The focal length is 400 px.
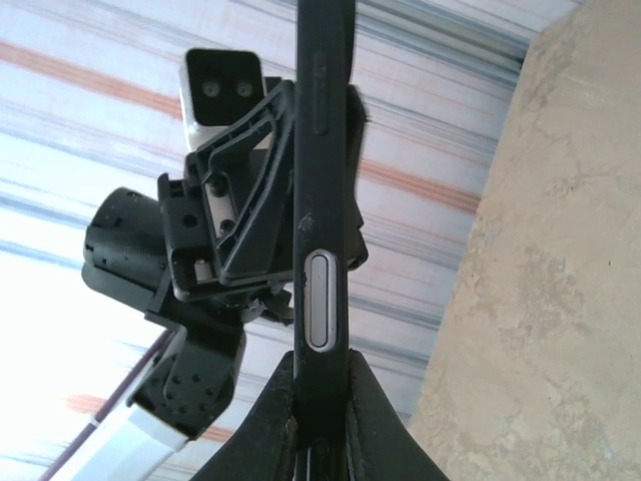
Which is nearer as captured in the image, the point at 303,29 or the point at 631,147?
the point at 303,29

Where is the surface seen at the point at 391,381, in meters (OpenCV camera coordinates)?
(0.133, 0.261, 0.717)

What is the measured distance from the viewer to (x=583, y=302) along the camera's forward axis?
0.379 metres

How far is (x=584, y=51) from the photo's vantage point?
486 mm

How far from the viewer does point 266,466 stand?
0.054 meters

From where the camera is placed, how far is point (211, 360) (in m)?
0.273

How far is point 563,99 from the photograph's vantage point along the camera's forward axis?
501 millimetres

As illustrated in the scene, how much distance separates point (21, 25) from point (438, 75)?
67.3 cm

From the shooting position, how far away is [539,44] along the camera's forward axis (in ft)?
1.948

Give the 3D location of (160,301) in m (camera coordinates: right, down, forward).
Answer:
(-0.103, 0.041, 0.258)

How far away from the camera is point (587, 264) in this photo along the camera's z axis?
38.8 centimetres

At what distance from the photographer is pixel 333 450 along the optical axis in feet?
0.237

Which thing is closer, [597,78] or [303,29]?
[303,29]

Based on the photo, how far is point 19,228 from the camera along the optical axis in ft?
2.083

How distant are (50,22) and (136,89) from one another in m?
0.161

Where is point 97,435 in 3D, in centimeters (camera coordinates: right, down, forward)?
(-16.5, 14.8, 29.3)

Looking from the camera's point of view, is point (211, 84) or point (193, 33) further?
point (193, 33)

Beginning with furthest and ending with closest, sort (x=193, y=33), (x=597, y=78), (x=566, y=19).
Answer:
(x=193, y=33)
(x=566, y=19)
(x=597, y=78)

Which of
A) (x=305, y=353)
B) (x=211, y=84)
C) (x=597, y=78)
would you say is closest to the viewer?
(x=305, y=353)

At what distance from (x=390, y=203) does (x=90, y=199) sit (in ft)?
1.642

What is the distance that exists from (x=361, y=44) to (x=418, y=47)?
0.098 meters

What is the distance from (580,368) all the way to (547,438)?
0.076m

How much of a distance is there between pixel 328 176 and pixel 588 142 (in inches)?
18.72
